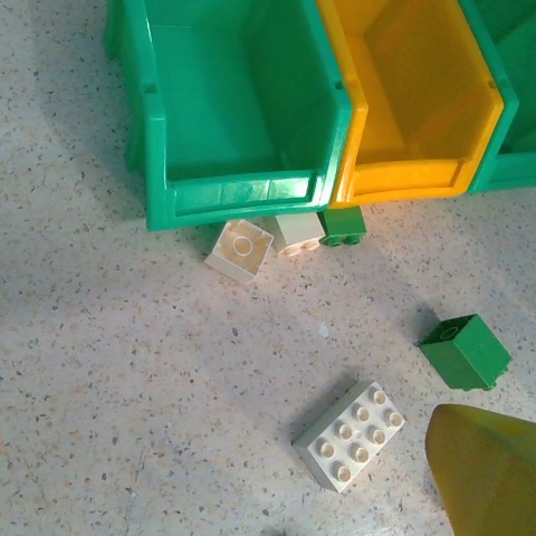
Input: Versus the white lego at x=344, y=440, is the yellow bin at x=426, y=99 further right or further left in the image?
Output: Right.
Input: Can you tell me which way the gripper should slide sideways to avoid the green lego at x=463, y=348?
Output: Left.
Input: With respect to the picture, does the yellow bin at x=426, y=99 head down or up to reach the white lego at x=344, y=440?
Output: Down.
